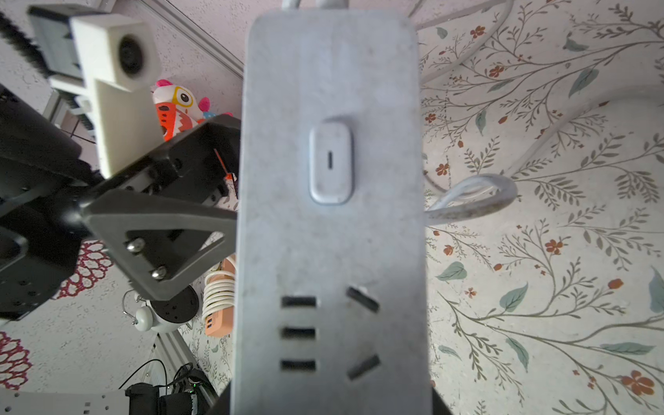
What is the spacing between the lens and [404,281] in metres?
0.061

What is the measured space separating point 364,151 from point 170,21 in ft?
2.828

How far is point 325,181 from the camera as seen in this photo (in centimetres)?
6.2

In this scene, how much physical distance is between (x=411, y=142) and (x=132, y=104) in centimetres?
18.6

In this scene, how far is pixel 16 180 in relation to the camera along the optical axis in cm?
17.7

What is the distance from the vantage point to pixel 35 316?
0.585 m

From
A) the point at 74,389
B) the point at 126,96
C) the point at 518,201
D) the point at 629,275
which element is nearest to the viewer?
the point at 126,96

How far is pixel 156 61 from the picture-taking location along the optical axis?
162 millimetres

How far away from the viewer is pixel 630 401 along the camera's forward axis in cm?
20.2

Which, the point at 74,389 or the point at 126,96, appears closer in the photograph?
the point at 126,96

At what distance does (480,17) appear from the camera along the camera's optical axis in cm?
38.6

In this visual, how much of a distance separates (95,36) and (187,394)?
24.75 inches

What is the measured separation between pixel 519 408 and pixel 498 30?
1.366 feet

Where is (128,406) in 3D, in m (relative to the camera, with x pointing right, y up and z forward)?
(-0.354, -0.324, 0.448)

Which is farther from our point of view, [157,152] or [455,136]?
[455,136]

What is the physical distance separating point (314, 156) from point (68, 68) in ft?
0.570

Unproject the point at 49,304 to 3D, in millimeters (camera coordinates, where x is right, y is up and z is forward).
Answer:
(-656, -211, 600)

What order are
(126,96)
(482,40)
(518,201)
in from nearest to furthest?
1. (126,96)
2. (518,201)
3. (482,40)

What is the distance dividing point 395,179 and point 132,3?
86.7 cm

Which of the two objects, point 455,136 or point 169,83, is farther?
point 169,83

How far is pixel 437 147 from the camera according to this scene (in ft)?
1.211

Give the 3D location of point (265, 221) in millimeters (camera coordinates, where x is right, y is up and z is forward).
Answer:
(-15, -3, 61)

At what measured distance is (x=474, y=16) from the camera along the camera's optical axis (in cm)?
39.3
